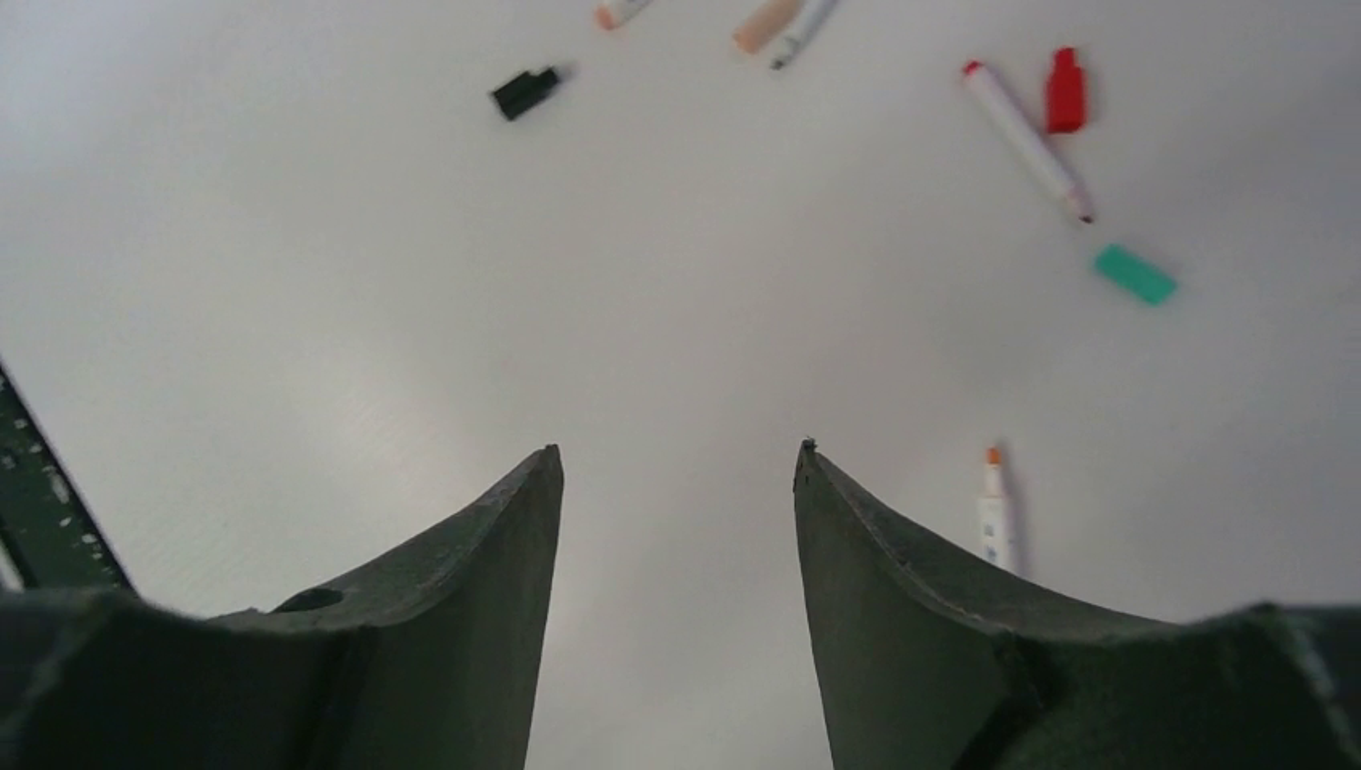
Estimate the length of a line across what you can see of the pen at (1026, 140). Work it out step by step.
Real span ≈ 8.7 cm
Edges: (966, 64), (1091, 221)
Apparent span = sqrt((1091 - 966)^2 + (221 - 64)^2) = 201 px
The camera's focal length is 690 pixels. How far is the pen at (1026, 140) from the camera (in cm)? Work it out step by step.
Depth = focal length * real span / apparent span = 690 * 8.7 / 201 = 29.9 cm
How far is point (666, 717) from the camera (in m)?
0.30
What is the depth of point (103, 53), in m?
0.40
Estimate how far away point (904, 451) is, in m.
0.29
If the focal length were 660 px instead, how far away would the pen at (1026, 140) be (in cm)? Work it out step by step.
Depth = focal length * real span / apparent span = 660 * 8.7 / 201 = 28.6 cm
